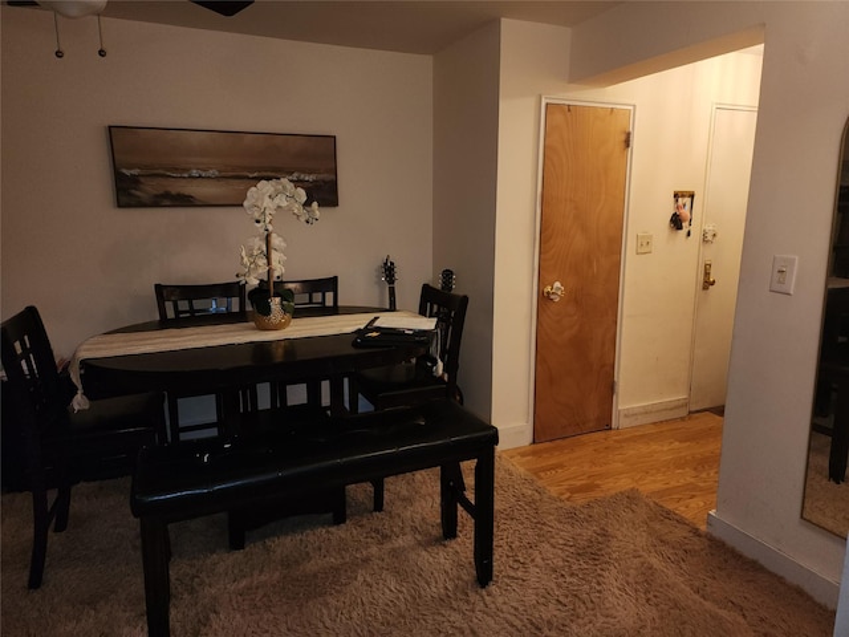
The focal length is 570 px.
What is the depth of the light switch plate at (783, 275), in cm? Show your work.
Edge pixels: (786, 255), (781, 294)
Actual size ≈ 14.0 cm
Apparent size = √((786 − 781)² + (294 − 255)²) = 39 px
Distance from the camera = focal length × actual size / apparent size = 570 × 14.0 / 39 = 204.6 cm
